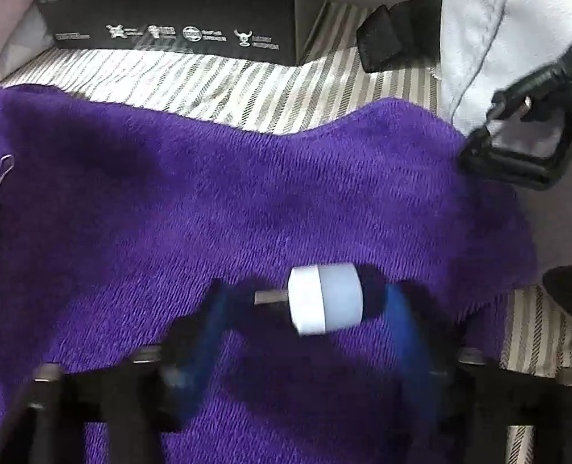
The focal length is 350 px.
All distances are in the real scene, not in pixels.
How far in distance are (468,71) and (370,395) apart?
115mm

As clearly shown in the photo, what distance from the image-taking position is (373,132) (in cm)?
12.1

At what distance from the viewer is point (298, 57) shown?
0.18 metres

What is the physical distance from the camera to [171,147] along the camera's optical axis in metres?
0.13

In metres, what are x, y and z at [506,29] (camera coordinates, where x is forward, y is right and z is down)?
(0.066, 0.057, -0.051)

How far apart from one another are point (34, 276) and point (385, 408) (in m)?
0.17

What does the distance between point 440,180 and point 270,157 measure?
5.9 centimetres

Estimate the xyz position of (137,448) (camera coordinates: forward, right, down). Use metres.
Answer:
(0.048, -0.026, 0.038)

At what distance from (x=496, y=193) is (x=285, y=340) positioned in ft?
0.29

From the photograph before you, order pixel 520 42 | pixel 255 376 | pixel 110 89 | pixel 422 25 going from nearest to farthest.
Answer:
pixel 520 42 < pixel 255 376 < pixel 422 25 < pixel 110 89

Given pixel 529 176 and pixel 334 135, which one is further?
pixel 334 135

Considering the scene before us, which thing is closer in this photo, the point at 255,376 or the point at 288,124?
the point at 255,376

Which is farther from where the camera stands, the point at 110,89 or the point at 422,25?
the point at 110,89

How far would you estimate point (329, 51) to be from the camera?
0.19 meters

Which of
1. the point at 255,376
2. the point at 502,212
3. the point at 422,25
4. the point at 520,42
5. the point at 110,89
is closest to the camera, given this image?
the point at 520,42

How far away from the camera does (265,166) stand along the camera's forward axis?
0.401 ft

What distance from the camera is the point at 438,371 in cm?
6.7

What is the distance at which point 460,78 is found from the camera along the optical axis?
0.10 metres

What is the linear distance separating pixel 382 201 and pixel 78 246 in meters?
0.13

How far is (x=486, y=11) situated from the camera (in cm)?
7.0

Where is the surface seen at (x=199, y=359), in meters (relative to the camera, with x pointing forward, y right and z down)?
(0.077, -0.020, 0.030)

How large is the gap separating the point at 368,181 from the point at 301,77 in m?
0.10

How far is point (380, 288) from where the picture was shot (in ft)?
0.39
